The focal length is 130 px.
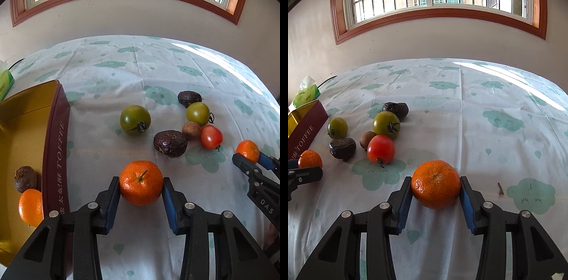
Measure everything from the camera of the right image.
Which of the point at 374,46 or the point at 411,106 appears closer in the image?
the point at 411,106

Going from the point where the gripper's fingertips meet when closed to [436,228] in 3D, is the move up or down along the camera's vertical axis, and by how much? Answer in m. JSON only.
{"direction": "down", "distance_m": 0.033}

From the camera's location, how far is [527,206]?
9.4 cm

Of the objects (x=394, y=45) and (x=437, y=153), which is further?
(x=394, y=45)

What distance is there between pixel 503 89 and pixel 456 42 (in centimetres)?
61.6

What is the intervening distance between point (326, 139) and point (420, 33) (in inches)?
31.66

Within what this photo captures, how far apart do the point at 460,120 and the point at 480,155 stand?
6.4 centimetres

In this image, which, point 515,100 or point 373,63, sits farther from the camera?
point 373,63

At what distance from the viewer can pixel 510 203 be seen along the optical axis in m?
0.101

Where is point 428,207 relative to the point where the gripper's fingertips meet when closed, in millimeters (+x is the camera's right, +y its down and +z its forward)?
(-8, 10, -32)

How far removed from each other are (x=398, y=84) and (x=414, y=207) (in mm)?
273

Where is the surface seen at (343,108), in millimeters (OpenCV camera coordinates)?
(-195, -75, 254)

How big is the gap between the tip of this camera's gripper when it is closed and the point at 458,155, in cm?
4.1

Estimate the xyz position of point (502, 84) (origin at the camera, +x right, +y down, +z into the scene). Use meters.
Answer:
(0.182, -0.141, 0.272)

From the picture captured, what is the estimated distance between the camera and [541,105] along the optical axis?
21.3cm

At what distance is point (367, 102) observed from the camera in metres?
0.247

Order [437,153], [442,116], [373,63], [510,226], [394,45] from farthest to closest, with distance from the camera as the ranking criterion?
[373,63] > [394,45] > [442,116] > [437,153] > [510,226]

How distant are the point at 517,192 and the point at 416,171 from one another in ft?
0.349

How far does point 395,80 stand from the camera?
0.314 meters

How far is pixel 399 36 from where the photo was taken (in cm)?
65.8

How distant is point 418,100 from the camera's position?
9.11 inches

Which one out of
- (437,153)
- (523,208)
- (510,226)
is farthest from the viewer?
(437,153)

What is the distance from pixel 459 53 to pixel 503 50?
0.288m

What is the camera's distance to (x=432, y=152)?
0.152 meters

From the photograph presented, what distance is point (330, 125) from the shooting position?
0.539 feet

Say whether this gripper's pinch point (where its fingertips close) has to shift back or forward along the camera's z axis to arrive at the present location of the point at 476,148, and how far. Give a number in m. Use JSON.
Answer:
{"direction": "forward", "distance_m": 0.023}

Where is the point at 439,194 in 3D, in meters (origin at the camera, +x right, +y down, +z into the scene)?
(0.008, 0.039, 0.090)
